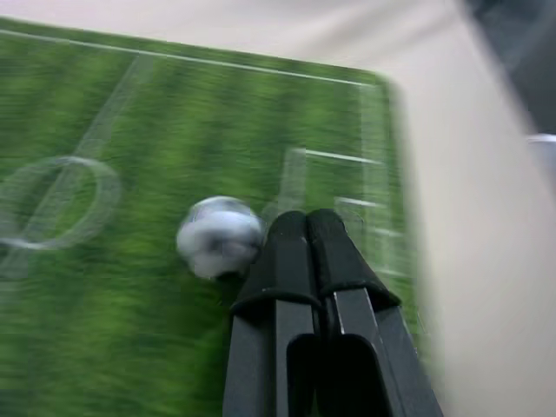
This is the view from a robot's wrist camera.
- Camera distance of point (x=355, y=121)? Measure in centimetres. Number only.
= 15.2
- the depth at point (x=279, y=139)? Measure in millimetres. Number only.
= 142
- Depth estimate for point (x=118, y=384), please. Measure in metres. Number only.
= 0.086
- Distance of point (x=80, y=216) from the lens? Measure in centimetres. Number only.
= 11.3
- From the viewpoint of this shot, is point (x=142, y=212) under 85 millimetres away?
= No.
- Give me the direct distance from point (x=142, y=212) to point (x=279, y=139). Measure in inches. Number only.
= 2.4
